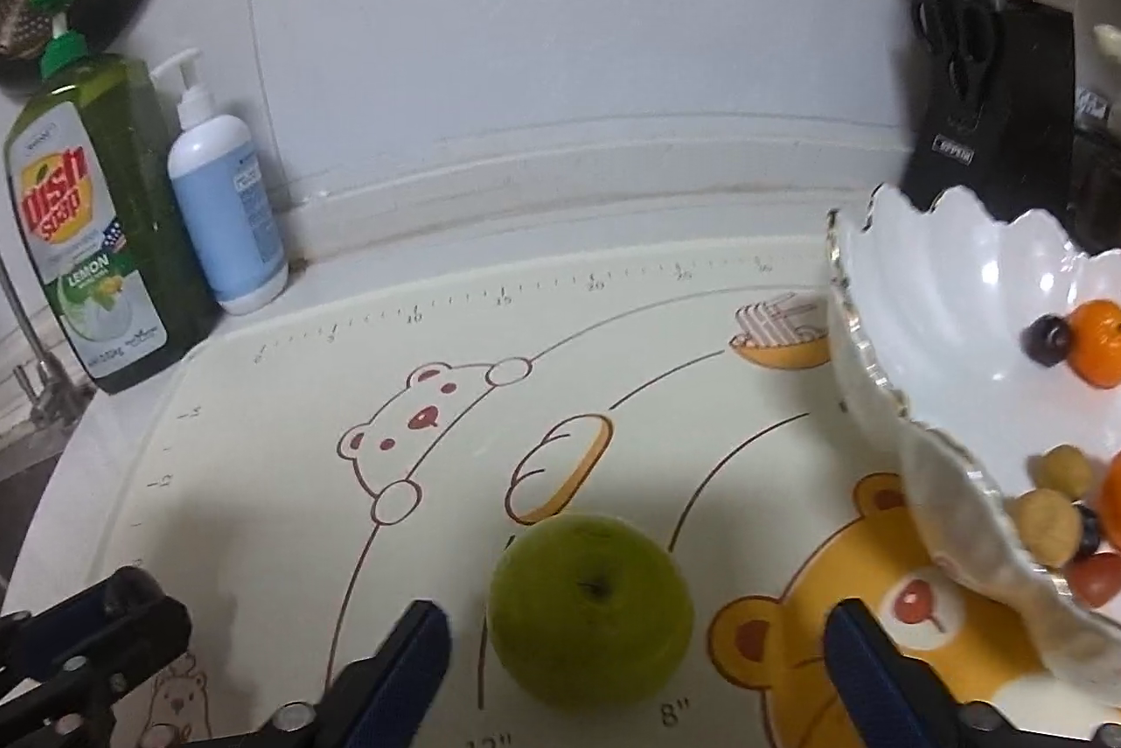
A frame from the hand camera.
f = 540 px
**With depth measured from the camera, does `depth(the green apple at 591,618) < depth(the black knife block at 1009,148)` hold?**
Yes.

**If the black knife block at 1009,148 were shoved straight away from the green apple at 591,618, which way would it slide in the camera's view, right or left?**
Right.

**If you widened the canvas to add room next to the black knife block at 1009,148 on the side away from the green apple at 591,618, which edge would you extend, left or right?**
Right.

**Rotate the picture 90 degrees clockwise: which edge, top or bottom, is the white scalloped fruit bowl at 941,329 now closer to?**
Bottom.

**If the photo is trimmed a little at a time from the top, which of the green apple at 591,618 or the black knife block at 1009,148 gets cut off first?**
The black knife block.

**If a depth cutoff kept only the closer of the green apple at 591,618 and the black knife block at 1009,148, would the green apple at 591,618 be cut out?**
No.

